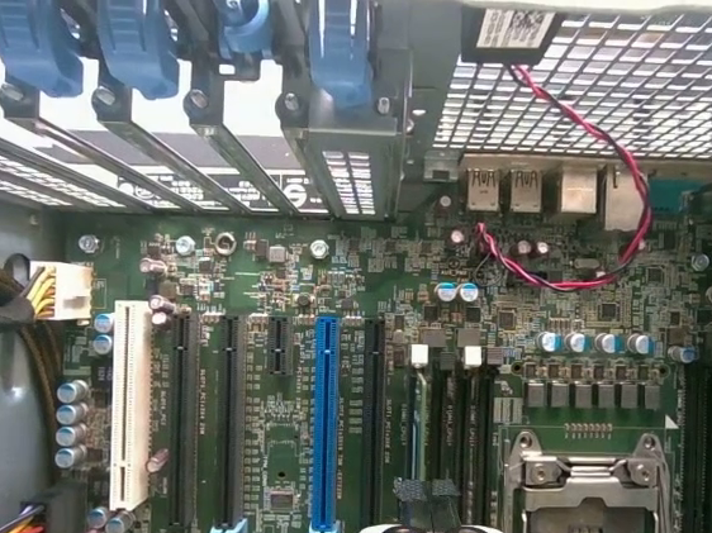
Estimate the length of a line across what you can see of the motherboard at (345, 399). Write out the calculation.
Physical size ≈ 26.7 cm
Endpoints: (90, 411), (685, 385)
Apparent size = √((685 - 90)² + (411 - 385)²) = 596 px
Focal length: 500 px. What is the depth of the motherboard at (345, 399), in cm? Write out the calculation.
Distance = focal length · physical size / apparent size = 500 · 26.7 / 596 = 22.4 cm
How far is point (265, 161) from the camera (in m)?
0.142
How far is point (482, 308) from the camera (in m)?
0.224
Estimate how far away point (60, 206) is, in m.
0.209
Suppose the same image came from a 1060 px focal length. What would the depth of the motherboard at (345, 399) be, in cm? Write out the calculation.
Distance = focal length · physical size / apparent size = 1060 · 26.7 / 596 = 47.5 cm
